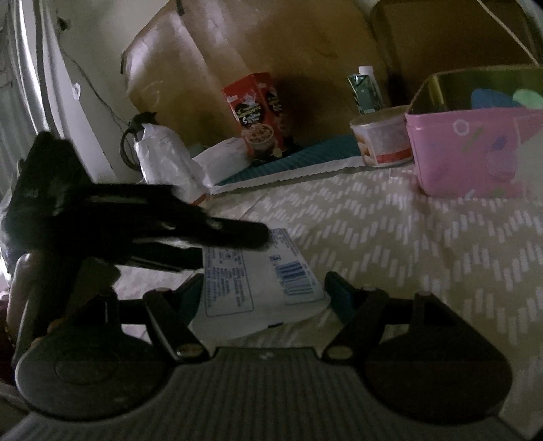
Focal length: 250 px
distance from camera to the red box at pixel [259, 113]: 45 cm
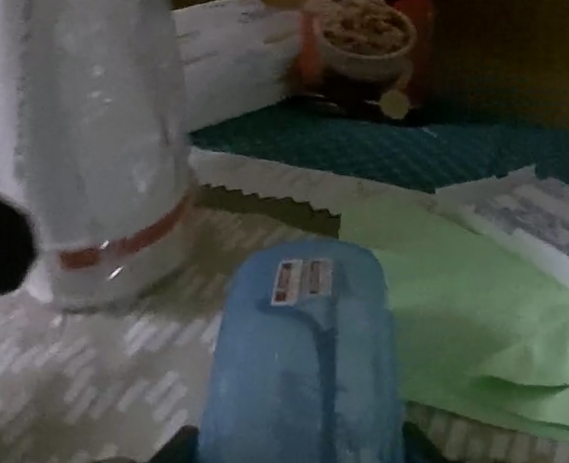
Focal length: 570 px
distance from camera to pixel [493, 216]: 23 cm
